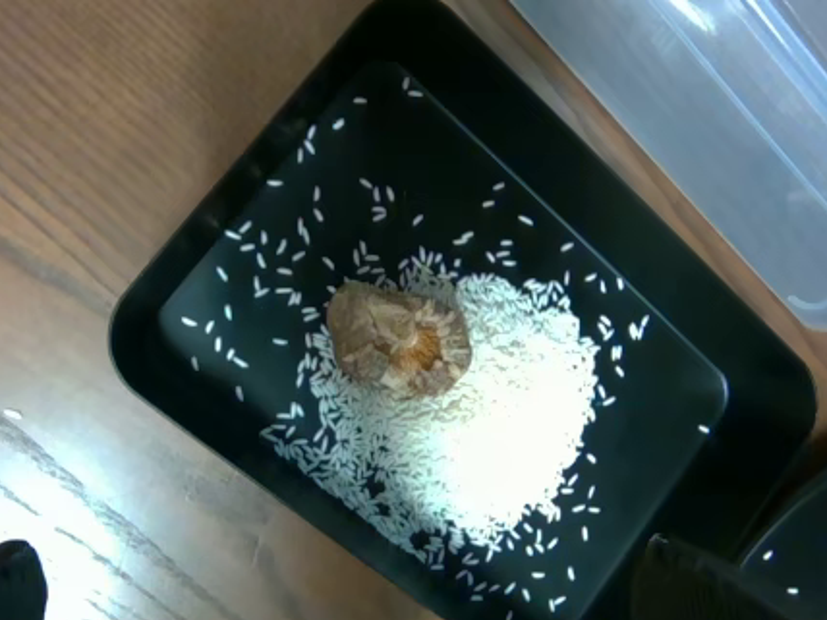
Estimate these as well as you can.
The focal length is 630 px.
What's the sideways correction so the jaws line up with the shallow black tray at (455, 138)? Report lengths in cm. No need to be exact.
5 to the right
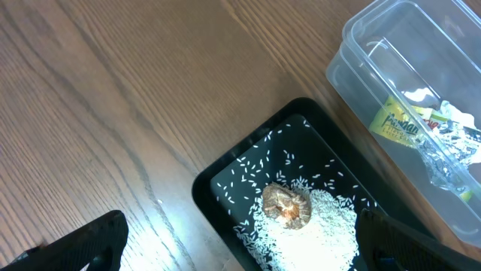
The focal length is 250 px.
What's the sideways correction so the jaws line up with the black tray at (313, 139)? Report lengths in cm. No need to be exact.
10 to the right
